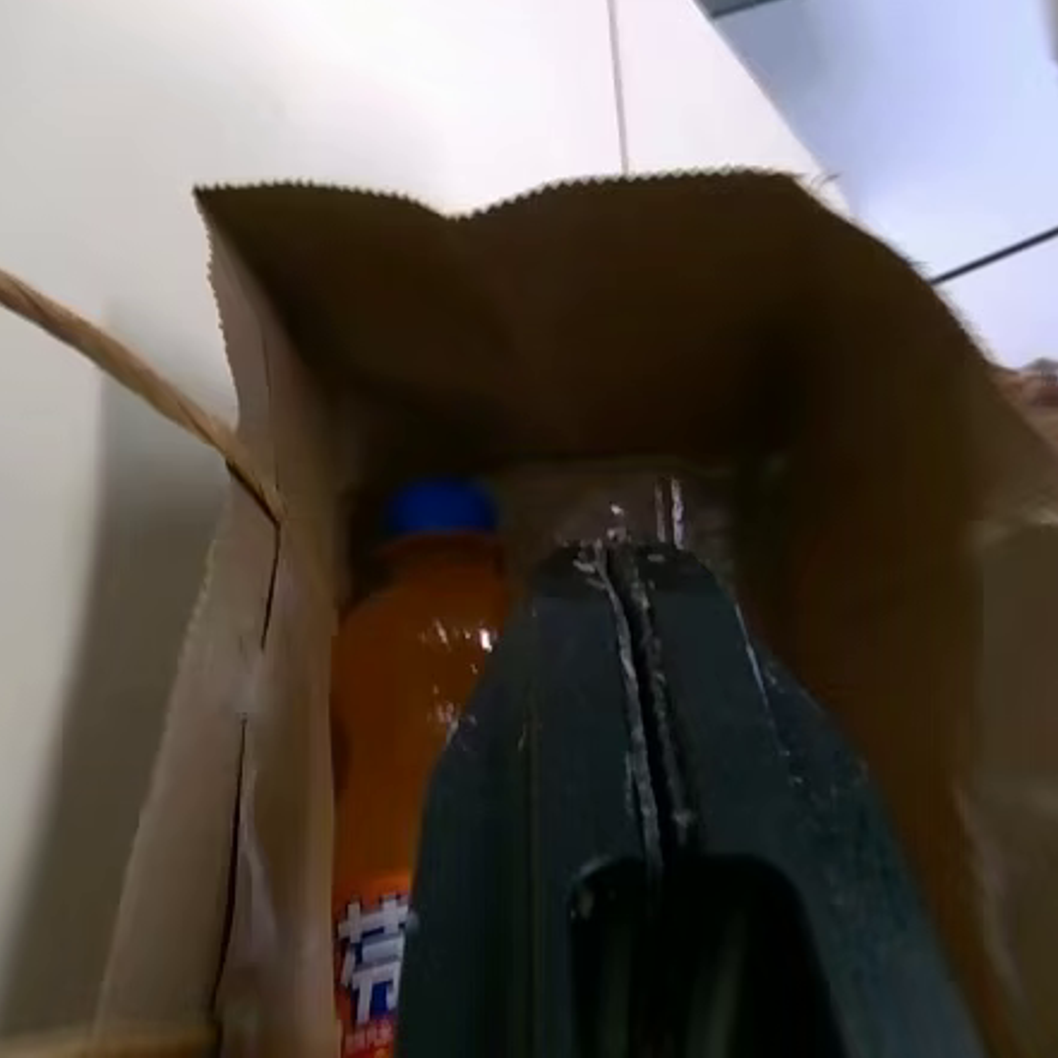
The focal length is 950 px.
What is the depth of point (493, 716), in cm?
6.8
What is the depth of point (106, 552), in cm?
19.4
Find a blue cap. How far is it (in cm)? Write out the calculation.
Location: (440, 507)
Edges: (386, 508), (492, 505)
Size in pixels = √((492 - 386)² + (508 - 505)²) = 106 px
True size ≈ 2.1 cm
Depth = focal length × true size / size in pixels = 950 × 2.1 / 106 = 18.8 cm
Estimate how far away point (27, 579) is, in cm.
18.0
